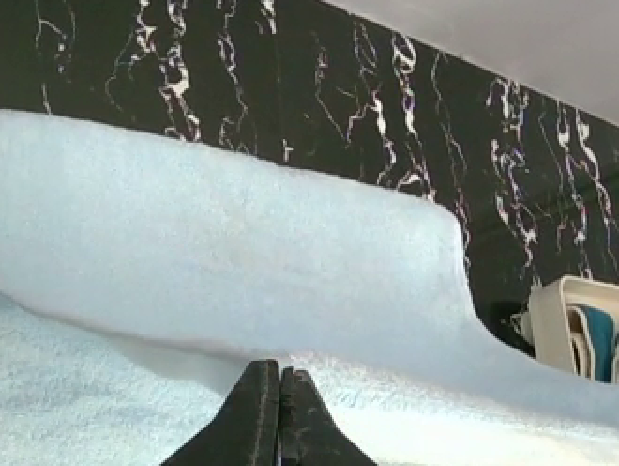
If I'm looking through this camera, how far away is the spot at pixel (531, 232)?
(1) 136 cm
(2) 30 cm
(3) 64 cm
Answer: (3) 64 cm
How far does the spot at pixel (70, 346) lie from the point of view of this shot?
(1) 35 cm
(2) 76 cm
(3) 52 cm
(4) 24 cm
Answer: (1) 35 cm
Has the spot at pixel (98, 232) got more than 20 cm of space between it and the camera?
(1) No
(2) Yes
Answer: (2) Yes
